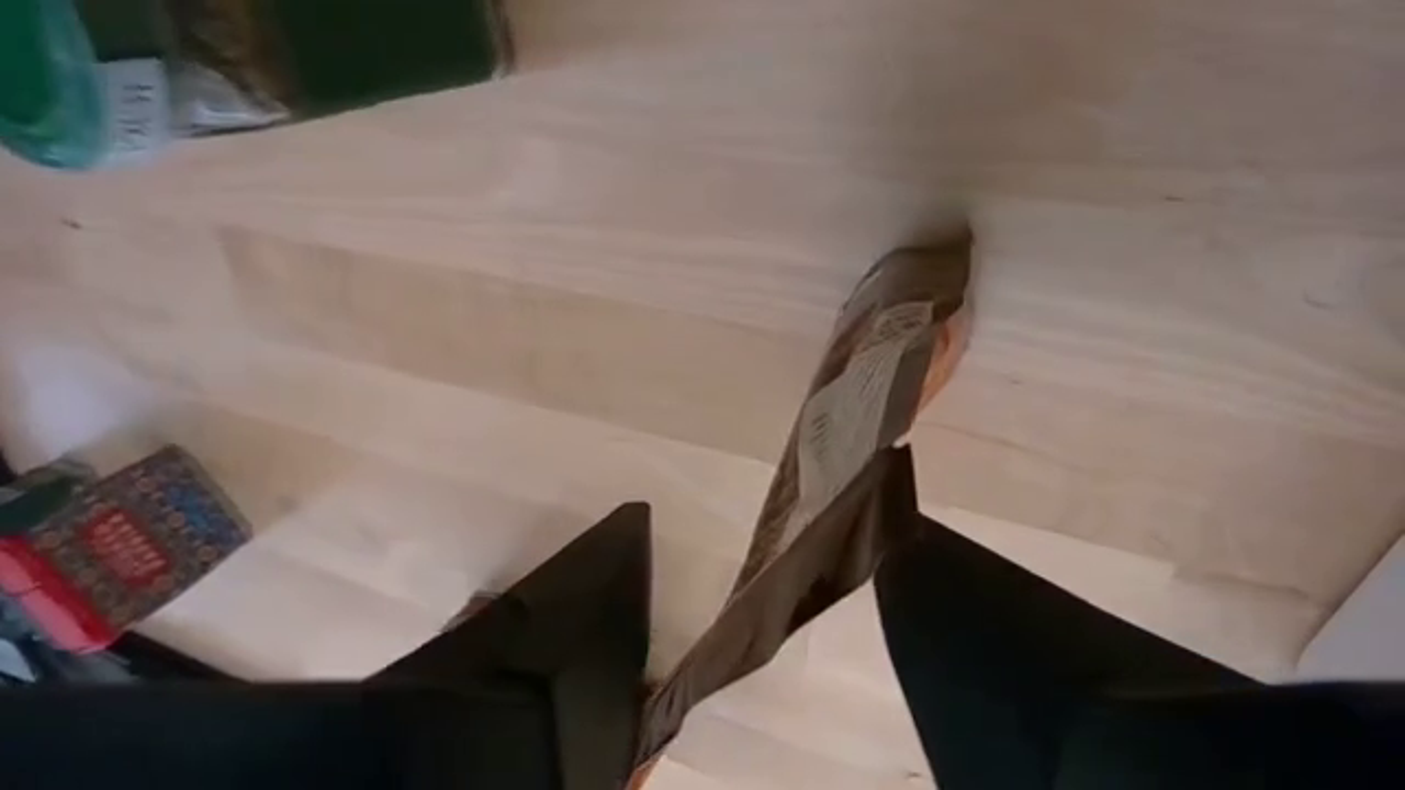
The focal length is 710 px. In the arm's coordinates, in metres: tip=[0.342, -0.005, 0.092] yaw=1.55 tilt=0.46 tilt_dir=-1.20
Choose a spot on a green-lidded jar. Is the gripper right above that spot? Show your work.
Green-lidded jar: pixel (128, 73)
Where the gripper would land: (774, 526)
Gap right in the image ≈ -0.107 m
Gap up in the image ≈ 0.061 m
Image right, in the arm's axes = (cos(yaw), sin(yaw)) = (cos(1.55), sin(1.55)) = (0.021, 1.000)
Image up, in the arm's axes = (-sin(yaw), cos(yaw)) = (-1.000, 0.021)
Move = gap right × image right + gap up × image up = -0.107 × (0.021, 1.000) + 0.061 × (-1.000, 0.021) = (-0.063, -0.106) m
Goal = tip + move = (0.342, -0.005) + (-0.063, -0.106) = (0.279, -0.111) m
Distance to move = √((-0.063)² + (-0.106)²) = 0.123 m
Lined up (within 0.02 m)? 0.123 ≥ 0.02, so no
